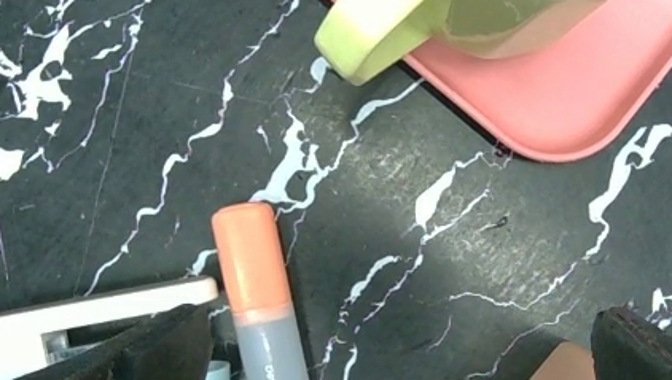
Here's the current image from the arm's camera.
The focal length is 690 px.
> What is the true 3D distance from the point at (43, 137) to the point at (386, 193)? A rough figure will do. Don't use digits.
five inches
> How far is it from the point at (274, 342) over to the point at (354, 11)? A rough figure will do. Don't use digits.
five inches
> Depth reading at the point at (274, 342)? A rough figure will do. Don't use digits.
eleven inches
> I need to know if the point at (386, 193) is closer than 7 inches to the camera. Return a boolean.
false
> Tell me how far it is between the point at (441, 99) and the point at (80, 99). A rough figure will do. Don't use digits.
six inches
> Please report the distance between the lens and the point at (80, 99). A rough figure will do. Don't use digits.
eleven inches
> closer one? the point at (43, 137) / the point at (354, 11)
the point at (354, 11)
